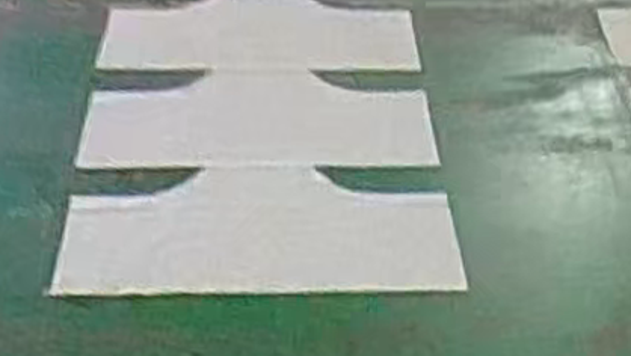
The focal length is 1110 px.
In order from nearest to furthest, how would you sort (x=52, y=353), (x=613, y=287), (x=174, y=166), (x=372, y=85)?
(x=52, y=353)
(x=613, y=287)
(x=174, y=166)
(x=372, y=85)

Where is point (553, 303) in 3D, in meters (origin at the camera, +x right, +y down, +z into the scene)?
(0.192, 0.102, 0.891)

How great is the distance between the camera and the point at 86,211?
955mm

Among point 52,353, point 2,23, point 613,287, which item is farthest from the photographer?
point 2,23

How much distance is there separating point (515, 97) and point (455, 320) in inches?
12.92

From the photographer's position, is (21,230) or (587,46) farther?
(587,46)

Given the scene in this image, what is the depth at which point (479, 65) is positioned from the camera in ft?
3.85

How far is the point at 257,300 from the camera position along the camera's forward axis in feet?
2.90

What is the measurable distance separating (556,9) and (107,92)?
1.753ft

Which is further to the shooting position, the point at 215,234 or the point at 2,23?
the point at 2,23

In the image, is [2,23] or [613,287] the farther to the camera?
[2,23]

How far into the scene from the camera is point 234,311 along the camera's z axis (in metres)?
0.87

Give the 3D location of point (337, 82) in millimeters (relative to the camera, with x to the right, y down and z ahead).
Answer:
(23, -100, 1163)

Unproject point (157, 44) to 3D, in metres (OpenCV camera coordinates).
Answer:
(-0.170, -0.144, 1.198)

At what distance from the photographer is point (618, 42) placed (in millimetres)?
1231

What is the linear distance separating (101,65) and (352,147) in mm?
291

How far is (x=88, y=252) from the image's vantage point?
0.91 metres

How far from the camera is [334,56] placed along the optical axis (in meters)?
1.20

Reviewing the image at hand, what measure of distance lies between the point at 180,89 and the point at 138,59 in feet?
0.24

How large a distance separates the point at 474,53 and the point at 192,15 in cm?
32.5

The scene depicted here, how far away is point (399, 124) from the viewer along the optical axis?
3.556 ft

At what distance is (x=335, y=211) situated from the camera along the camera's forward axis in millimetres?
966

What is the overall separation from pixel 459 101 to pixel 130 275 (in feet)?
1.32
